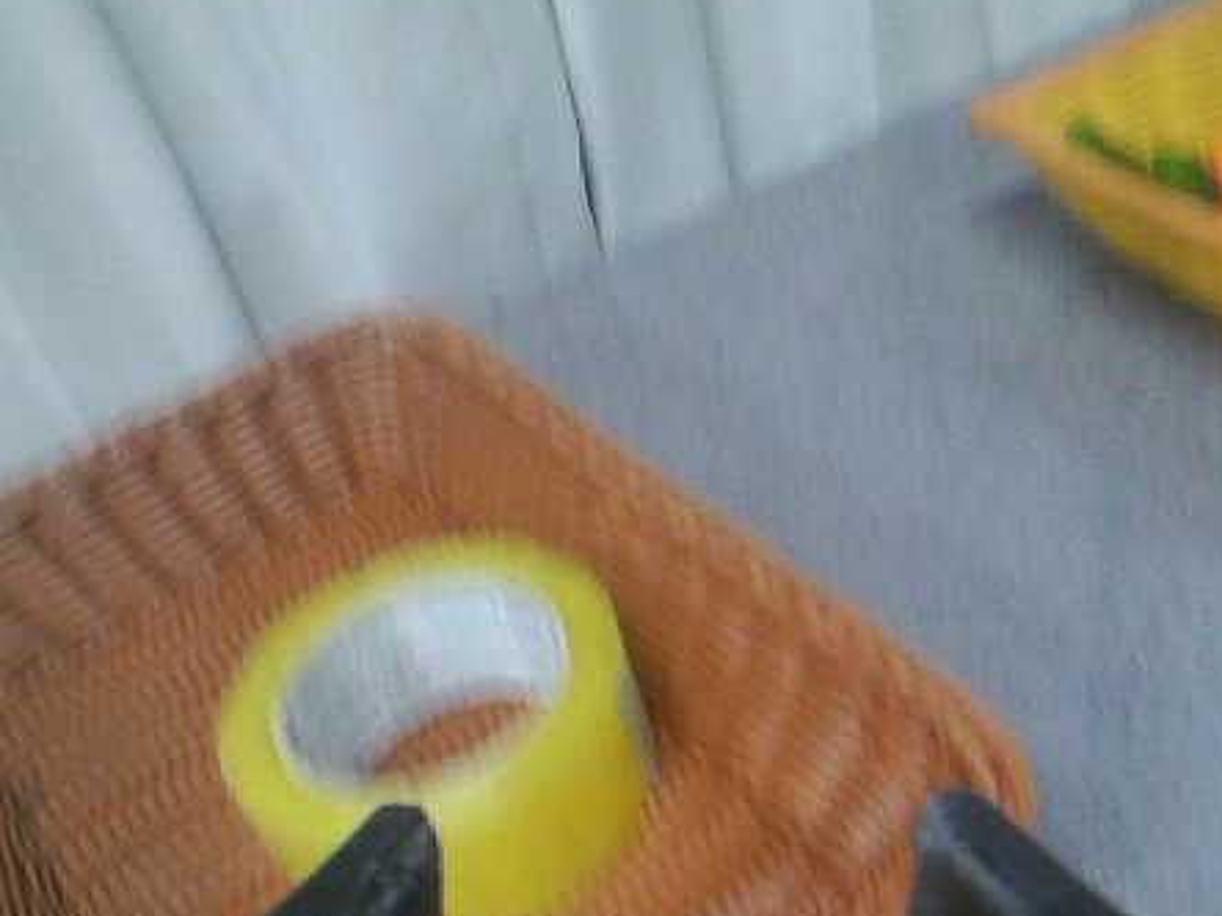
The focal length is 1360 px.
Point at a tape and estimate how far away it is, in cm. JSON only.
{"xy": [451, 624], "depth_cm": 39.4}
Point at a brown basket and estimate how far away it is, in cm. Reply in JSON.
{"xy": [39, 848], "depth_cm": 40.2}
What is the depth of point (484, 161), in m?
0.57
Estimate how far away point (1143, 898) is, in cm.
34.4
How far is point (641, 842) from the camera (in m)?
0.36
